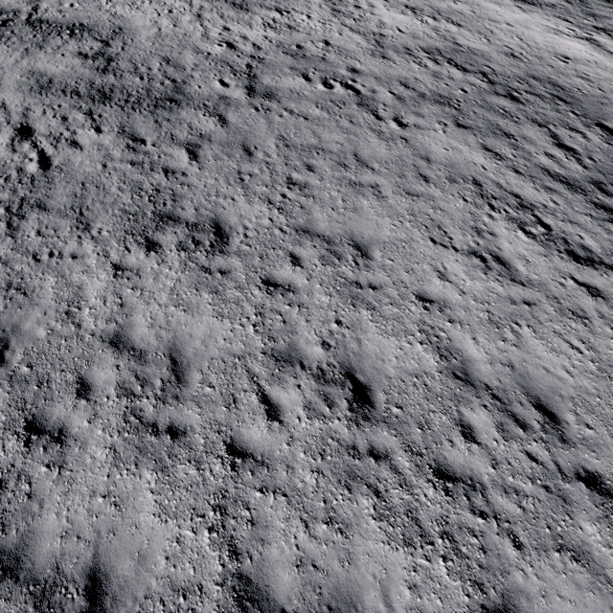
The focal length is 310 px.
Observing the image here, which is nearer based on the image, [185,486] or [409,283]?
[185,486]

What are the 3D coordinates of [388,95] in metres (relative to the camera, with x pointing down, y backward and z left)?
(-9.24, -13.41, -3.58)

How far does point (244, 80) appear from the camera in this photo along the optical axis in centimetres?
1362

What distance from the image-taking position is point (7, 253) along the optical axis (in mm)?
8422

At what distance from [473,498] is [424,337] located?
338 cm

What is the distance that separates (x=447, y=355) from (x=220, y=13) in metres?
21.9

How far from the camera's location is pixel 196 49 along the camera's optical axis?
1500cm

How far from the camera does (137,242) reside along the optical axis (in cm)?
877

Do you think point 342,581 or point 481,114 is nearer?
point 342,581

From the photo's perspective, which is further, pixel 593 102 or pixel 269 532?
pixel 593 102

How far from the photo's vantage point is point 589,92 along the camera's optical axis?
46.5 feet

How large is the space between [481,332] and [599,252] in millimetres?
5168

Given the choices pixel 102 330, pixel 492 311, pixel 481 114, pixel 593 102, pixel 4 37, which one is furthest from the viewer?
pixel 4 37

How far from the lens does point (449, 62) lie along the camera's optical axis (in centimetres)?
1521

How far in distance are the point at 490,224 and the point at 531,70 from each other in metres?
11.8

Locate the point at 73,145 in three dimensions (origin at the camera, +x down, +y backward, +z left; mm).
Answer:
(-5747, -10914, 8305)

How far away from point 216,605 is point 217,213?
29.6 ft

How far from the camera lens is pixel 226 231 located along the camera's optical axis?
9.11 meters

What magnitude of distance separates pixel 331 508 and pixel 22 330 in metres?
8.04

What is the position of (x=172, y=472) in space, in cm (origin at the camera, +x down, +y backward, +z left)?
(319, -588, 256)

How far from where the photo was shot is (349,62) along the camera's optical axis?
14.8 meters

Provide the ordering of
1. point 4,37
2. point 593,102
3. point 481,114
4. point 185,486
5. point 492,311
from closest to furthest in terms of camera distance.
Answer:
1. point 185,486
2. point 492,311
3. point 481,114
4. point 593,102
5. point 4,37

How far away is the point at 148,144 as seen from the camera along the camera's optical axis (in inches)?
437
